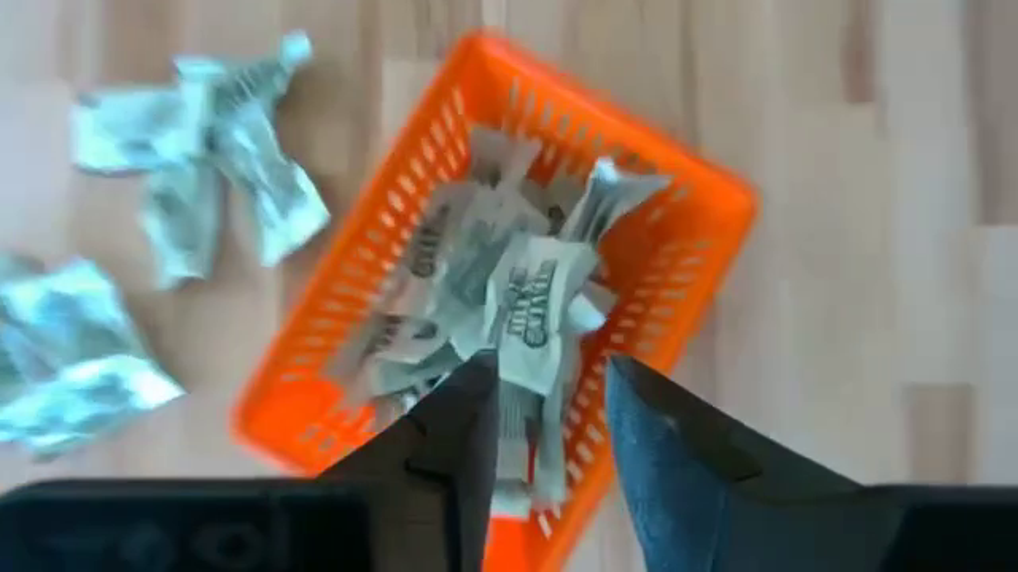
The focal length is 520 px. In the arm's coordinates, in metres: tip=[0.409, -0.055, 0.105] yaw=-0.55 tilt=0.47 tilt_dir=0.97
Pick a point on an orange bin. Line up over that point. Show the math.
Orange bin: pixel (694, 194)
Spot straight below the gripper: (540, 371)
Gap right in the picture ≈ 0.056 m
Gap up in the picture ≈ 0.061 m
Picture right, in the arm's axes = (cos(yaw), sin(yaw)) = (cos(-0.55), sin(-0.55)) = (0.853, -0.523)
Picture up, in the arm's axes = (-sin(yaw), cos(yaw)) = (0.523, 0.853)
Move = gap right * picture right + gap up * picture up = 0.056 * (0.853, -0.523) + 0.061 * (0.523, 0.853) = (0.080, 0.023) m
New position = tip + move = (0.409, -0.055) + (0.080, 0.023) = (0.489, -0.032) m
Length of the move = sqrt(0.080^2 + 0.023^2) = 0.083 m
Lined up already (within 0.02 m)? 0.083 >= 0.02, so no
